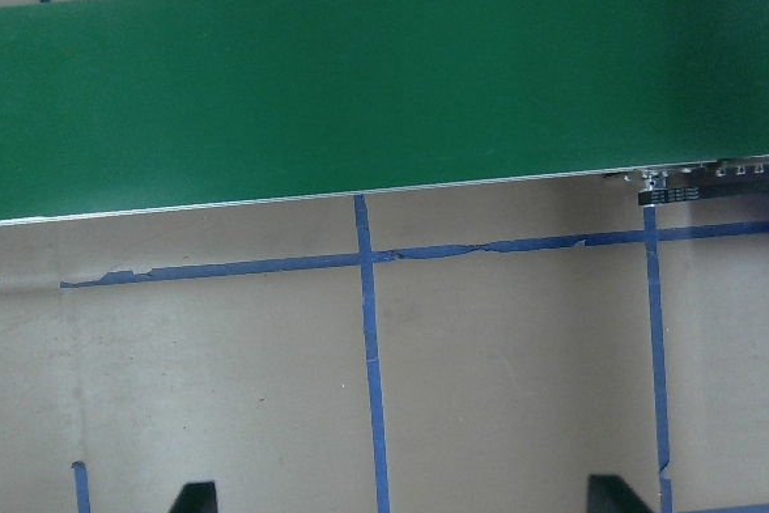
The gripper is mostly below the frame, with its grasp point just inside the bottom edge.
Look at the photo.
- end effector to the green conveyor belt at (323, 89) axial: 28.6 cm
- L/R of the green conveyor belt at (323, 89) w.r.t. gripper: left
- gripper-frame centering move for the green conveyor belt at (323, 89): left by 3.4 cm; up by 15.5 cm
